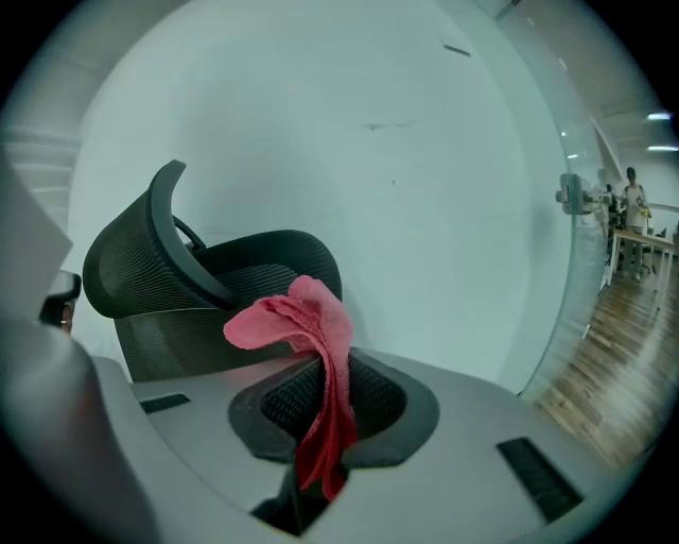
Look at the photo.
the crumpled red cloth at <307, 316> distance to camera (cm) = 10.2
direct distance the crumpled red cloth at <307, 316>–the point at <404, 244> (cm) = 20.0
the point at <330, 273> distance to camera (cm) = 15.7
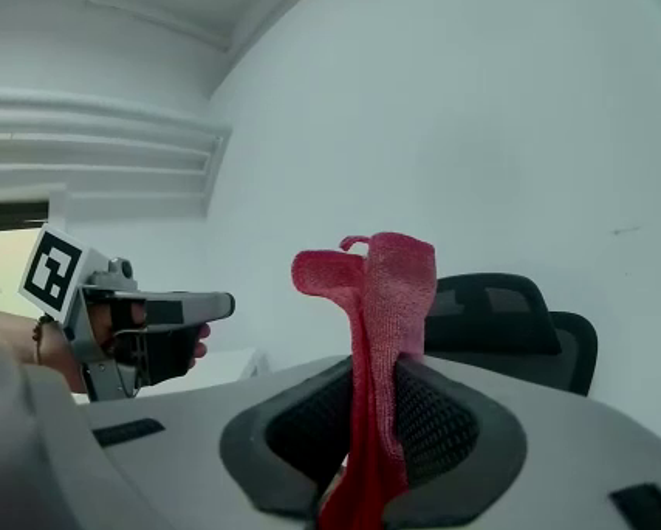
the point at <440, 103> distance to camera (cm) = 50.9
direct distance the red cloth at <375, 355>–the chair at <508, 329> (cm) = 45.4
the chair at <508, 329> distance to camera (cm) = 38.5
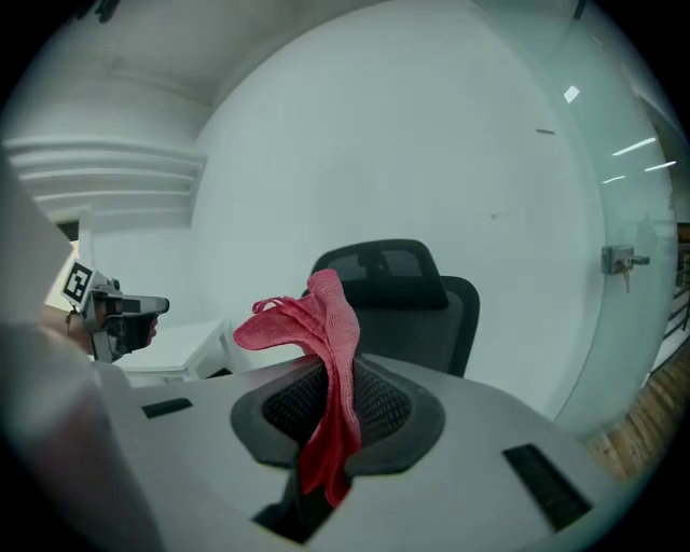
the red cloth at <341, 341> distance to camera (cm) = 9.7
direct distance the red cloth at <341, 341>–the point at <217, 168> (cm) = 145.7
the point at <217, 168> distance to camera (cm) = 88.1
